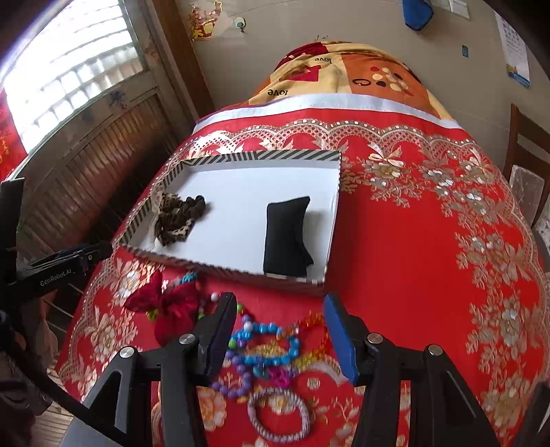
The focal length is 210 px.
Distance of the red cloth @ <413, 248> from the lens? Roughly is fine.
roughly 22 centimeters

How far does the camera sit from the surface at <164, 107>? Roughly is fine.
roughly 56 centimeters

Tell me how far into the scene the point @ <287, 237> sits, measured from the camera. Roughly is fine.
roughly 23 centimeters

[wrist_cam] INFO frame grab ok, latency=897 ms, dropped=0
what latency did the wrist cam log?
The wrist cam logged a latency of 897 ms.

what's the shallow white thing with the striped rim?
an open box or tray

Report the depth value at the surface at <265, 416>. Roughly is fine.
roughly 15 centimeters

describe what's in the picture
A black gripper reaches over a red patterned tablecloth with beaded bracelets, a maroon bow, and a white box holding a black item and a brown bunched-up one.

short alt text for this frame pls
Gripper over a table with accessories

